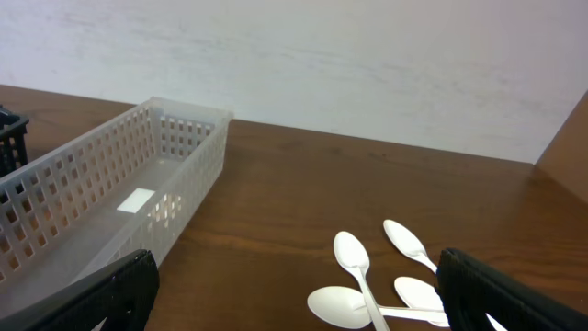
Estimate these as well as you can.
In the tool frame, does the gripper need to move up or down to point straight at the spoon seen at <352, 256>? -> Down.
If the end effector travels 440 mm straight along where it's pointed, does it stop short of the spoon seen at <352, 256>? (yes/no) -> No.
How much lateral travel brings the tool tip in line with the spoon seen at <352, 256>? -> Right 68 mm.
